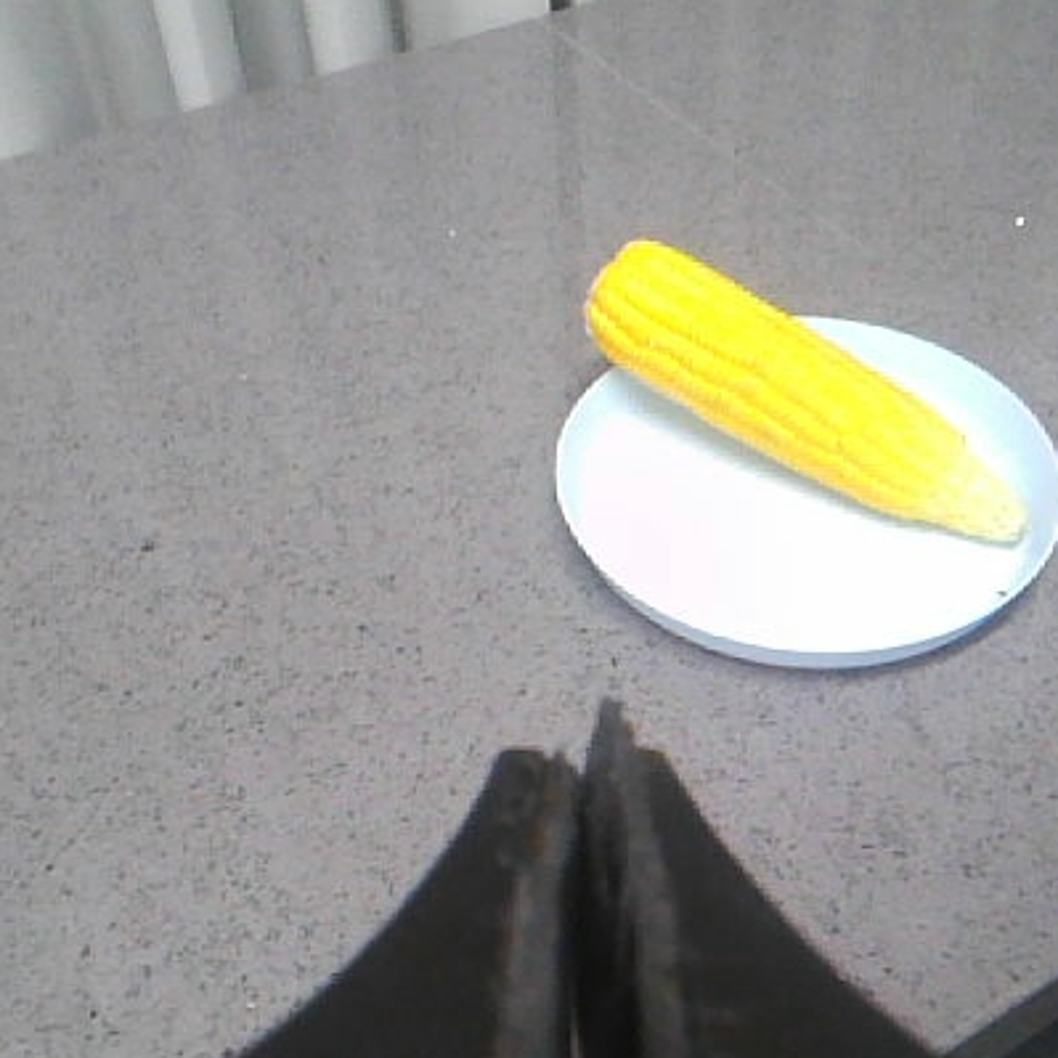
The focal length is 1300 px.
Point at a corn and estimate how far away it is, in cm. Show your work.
Position in the image: (672, 319)
Endpoints: (598, 276), (1020, 536)
Size in the image = √((1020 - 598)² + (536 - 276)²) = 496 px
Real size ≈ 18.0 cm
Distance from the camera = focal length · real size / size in the image = 1300 · 18.0 / 496 = 47.2 cm
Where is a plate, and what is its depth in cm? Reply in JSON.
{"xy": [730, 550], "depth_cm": 46.3}
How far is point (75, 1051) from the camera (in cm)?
34.5
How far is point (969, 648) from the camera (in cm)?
43.0
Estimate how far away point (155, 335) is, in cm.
57.9
